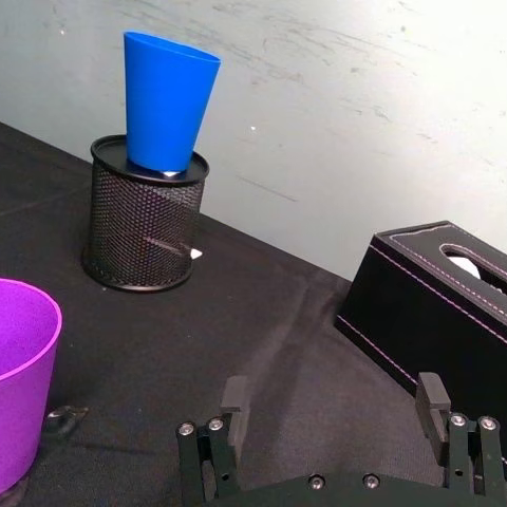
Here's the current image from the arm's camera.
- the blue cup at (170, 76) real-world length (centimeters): 9
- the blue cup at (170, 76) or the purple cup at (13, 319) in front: purple cup
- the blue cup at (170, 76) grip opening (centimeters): 5
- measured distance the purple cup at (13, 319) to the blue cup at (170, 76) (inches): 6
